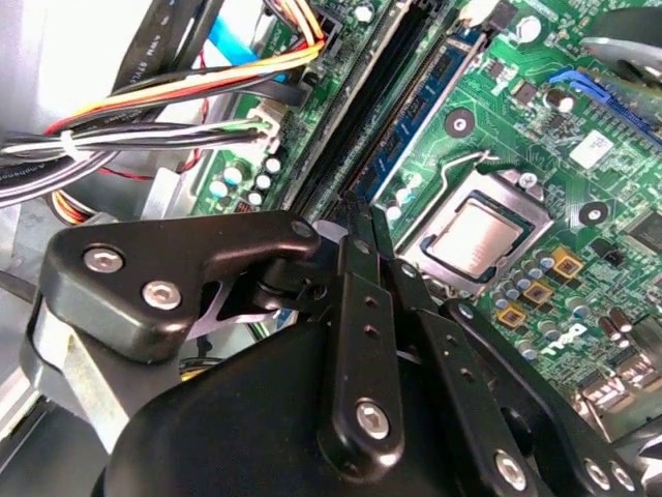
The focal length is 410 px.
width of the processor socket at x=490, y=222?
55 millimeters.
